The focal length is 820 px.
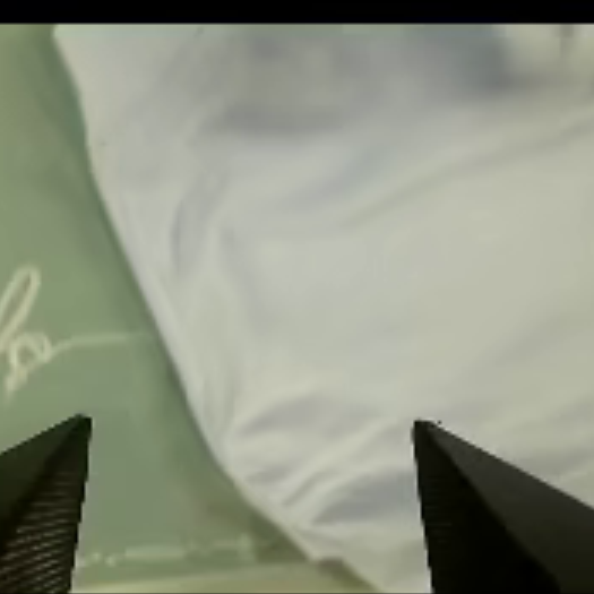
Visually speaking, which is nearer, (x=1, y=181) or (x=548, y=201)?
(x=1, y=181)

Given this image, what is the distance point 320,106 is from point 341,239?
0.141 feet

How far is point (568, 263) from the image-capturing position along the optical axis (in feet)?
0.911

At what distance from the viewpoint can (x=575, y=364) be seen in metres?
0.313

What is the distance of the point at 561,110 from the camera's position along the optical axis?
24.0 cm

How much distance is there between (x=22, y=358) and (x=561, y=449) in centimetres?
22.3

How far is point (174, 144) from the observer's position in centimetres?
20.9

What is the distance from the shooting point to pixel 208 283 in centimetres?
23.8

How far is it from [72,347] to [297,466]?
102 millimetres

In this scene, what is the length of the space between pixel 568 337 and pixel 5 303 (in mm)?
197

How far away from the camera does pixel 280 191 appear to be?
228 mm

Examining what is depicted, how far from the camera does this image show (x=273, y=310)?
0.827 ft

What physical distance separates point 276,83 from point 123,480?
0.147 m

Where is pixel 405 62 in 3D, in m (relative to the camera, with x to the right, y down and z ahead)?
(0.028, -0.061, 0.217)

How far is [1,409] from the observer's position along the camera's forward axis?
24.3cm

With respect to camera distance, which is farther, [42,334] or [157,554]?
[157,554]

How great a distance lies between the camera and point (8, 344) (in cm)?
22.9

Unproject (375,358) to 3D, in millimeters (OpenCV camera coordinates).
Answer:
(26, 21, 277)

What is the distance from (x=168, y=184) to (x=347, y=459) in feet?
0.455

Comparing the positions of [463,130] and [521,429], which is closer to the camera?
[463,130]

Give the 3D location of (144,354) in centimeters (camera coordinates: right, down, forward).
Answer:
(-4.6, 1.8, 24.6)
